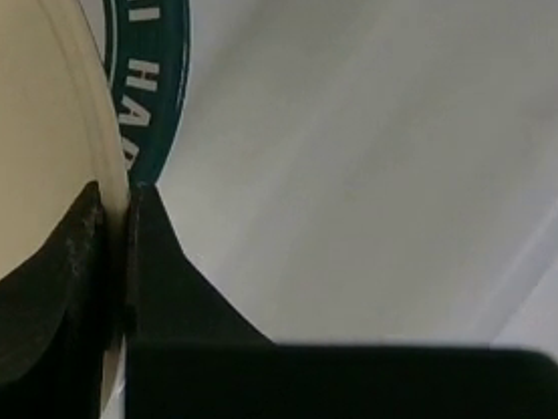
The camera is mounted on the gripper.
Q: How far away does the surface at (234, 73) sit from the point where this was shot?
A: 0.289 metres
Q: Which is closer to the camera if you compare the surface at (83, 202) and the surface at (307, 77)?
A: the surface at (83, 202)
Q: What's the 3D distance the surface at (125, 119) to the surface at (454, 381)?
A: 0.216 metres
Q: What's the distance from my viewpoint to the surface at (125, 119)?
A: 0.242 metres
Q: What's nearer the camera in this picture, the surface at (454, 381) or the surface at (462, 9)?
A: the surface at (454, 381)
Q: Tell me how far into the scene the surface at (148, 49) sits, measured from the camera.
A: 0.236 metres
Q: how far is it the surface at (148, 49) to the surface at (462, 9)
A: 0.127 metres
